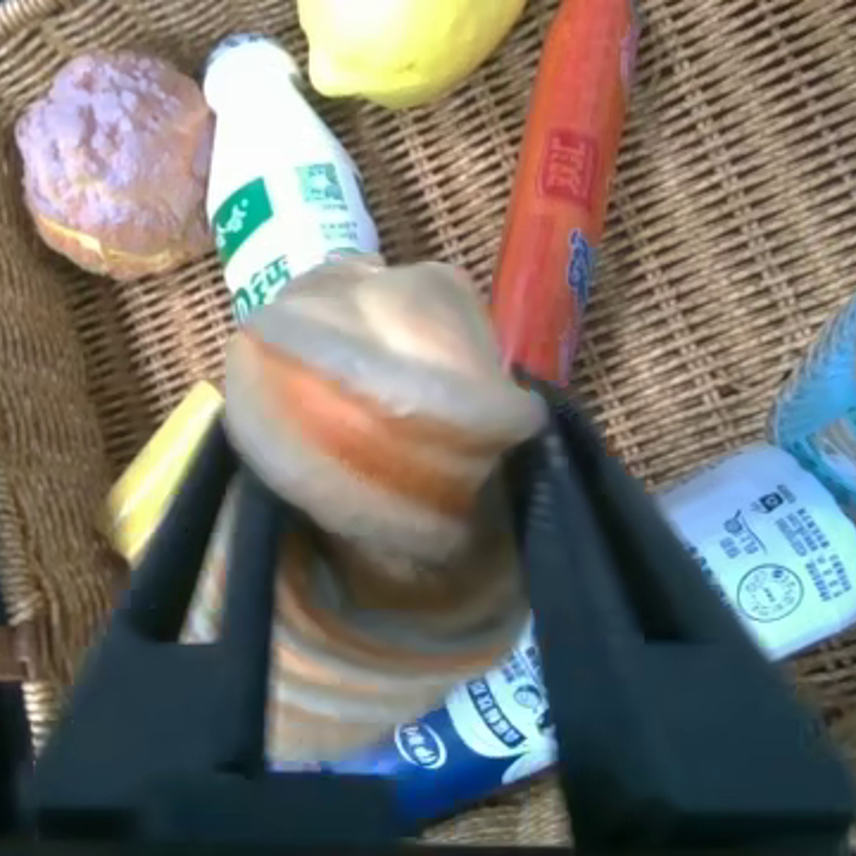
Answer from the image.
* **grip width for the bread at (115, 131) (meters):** 0.06
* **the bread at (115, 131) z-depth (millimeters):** 247
